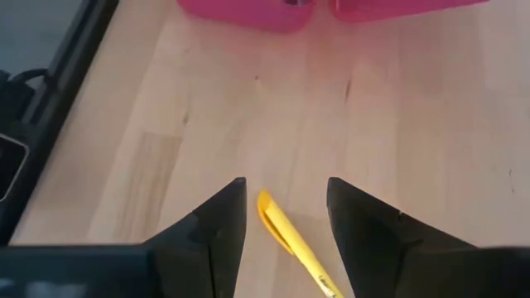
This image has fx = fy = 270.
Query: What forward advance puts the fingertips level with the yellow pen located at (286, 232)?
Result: 66 mm.
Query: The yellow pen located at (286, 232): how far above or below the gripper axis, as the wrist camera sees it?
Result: 70 mm down.
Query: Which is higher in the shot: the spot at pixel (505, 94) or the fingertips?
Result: The spot at pixel (505, 94).
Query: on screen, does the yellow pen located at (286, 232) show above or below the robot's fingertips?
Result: Below.
